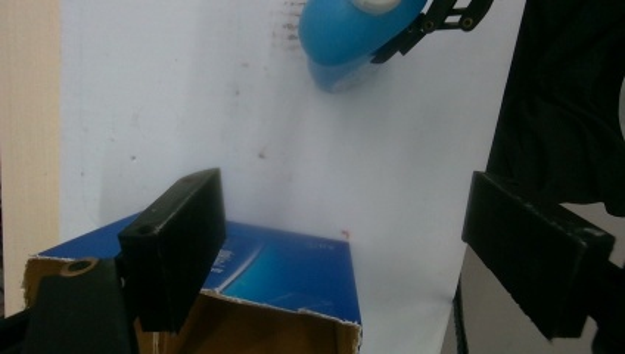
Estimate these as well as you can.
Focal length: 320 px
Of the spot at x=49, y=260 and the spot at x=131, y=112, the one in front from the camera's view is the spot at x=49, y=260.
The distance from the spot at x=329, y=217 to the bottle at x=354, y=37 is 23 centimetres.
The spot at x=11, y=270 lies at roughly 42 centimetres from the camera.
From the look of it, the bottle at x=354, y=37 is 19 centimetres from the camera.
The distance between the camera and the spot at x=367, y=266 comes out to 39 centimetres.
